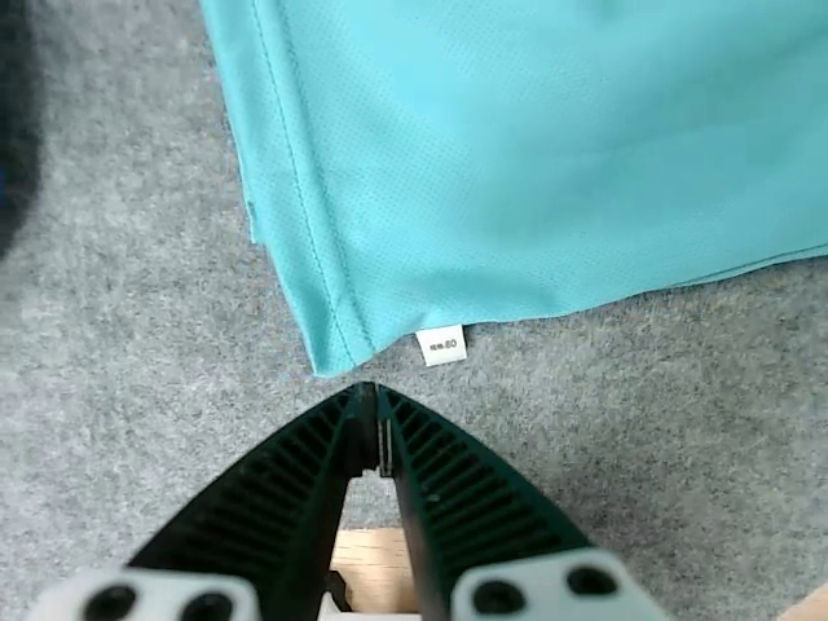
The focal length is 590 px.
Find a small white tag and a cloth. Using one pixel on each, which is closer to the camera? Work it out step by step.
Small white tag: pixel (441, 343), depth ≈ 19.3 cm
Cloth: pixel (487, 161), depth ≈ 17.0 cm
Comparison: 17.0 < 19.3
Answer: cloth
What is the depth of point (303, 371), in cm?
19.7
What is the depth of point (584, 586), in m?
0.076
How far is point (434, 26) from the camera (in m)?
0.157
